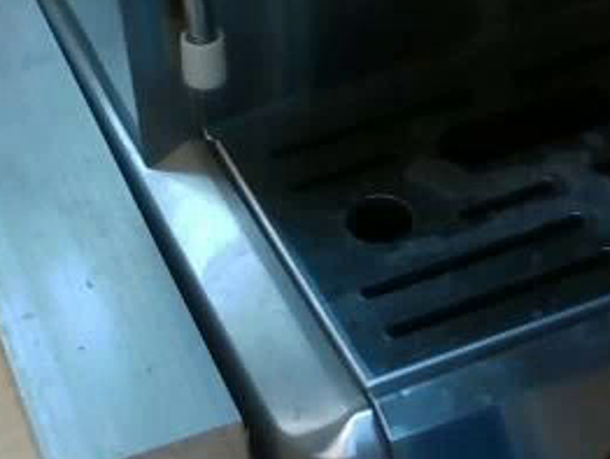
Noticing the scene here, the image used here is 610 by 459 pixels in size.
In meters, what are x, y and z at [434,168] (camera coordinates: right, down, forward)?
(0.037, -0.017, 0.409)

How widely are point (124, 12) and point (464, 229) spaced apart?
0.362 ft

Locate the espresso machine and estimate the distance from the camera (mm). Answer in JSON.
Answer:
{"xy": [557, 262], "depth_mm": 380}

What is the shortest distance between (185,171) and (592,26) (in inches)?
5.34

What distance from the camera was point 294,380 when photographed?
360mm

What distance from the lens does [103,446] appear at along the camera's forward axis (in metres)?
0.35

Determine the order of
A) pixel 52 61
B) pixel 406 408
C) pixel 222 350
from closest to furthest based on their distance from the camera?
pixel 406 408 → pixel 222 350 → pixel 52 61

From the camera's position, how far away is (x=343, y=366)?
0.36 meters

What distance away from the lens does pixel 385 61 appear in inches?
17.28

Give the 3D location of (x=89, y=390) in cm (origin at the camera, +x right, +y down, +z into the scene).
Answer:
(-5.6, 4.2, 36.3)

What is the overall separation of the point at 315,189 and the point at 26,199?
0.285 feet

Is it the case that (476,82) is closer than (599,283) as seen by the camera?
No

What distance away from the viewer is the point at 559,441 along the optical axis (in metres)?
0.37

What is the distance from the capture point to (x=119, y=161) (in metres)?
0.43

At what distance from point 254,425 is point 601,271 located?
9.9cm

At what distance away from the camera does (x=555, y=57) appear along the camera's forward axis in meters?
0.44

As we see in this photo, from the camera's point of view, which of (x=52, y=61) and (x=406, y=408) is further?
(x=52, y=61)

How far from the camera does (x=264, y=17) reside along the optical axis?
40.9 centimetres
